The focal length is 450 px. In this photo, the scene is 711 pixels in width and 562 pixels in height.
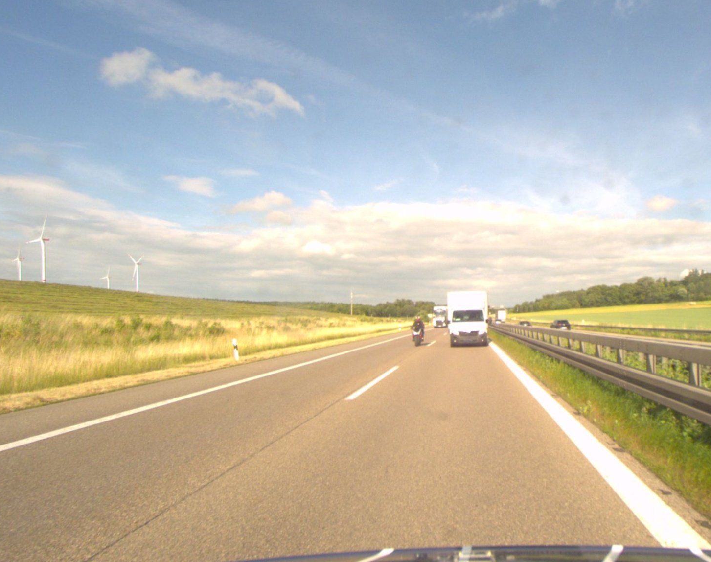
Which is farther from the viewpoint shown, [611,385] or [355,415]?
[355,415]

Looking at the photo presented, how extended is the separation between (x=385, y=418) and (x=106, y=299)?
71.9 meters

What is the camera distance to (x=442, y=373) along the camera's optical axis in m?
12.9

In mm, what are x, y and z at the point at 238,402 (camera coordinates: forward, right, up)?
(10392, -2346, -2647)

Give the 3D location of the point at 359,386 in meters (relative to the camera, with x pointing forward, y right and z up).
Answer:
(11.55, 0.24, -2.68)

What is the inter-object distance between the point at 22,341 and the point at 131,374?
53.1 feet

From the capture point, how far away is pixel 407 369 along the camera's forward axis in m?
14.5

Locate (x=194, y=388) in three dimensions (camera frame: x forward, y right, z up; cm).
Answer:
(1346, -410, -299)

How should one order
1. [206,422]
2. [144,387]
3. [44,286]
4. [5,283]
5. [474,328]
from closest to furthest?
[206,422]
[144,387]
[474,328]
[5,283]
[44,286]

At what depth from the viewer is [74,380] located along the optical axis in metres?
16.8

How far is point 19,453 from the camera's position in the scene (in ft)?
24.2

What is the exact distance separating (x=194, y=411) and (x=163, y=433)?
1.94 meters

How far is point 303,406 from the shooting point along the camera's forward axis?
9196 millimetres

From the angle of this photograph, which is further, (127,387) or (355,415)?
(127,387)

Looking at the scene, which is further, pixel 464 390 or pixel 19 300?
pixel 19 300

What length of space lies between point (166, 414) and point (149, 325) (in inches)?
1396

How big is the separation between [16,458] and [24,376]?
9.86 metres

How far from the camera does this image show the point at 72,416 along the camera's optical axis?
10.3 metres

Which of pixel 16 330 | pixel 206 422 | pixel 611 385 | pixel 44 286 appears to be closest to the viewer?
pixel 611 385

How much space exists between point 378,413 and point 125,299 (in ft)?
246

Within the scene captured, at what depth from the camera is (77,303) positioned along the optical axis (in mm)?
61304

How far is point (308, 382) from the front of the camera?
12897mm

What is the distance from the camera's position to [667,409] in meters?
4.39
